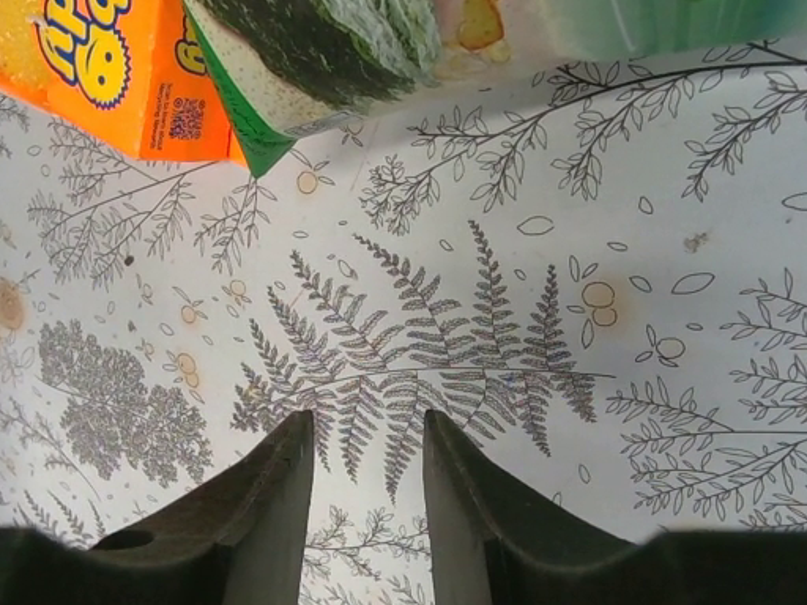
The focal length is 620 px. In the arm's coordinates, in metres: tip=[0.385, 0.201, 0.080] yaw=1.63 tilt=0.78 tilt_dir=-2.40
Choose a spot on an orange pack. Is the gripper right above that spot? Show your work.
Orange pack: at (85, 38)
Spot straight below the gripper: (475, 353)
Error right in the picture ≈ -0.118 m
Error up in the picture ≈ 0.098 m
Picture right, in the arm's axes = (cos(yaw), sin(yaw)) = (cos(1.63), sin(1.63)) = (-0.059, 0.998)
Picture up, in the arm's axes = (-sin(yaw), cos(yaw)) = (-0.998, -0.059)
Move = error right × picture right + error up × picture up = -0.118 × (-0.059, 0.998) + 0.098 × (-0.998, -0.059) = (-0.091, -0.124) m
New position = tip + move = (0.385, 0.201) + (-0.091, -0.124) = (0.294, 0.077) m
Distance to move = √((-0.091)² + (-0.124)²) = 0.154 m
Lined up (within 0.02 m)? 0.154 ≥ 0.02, so no
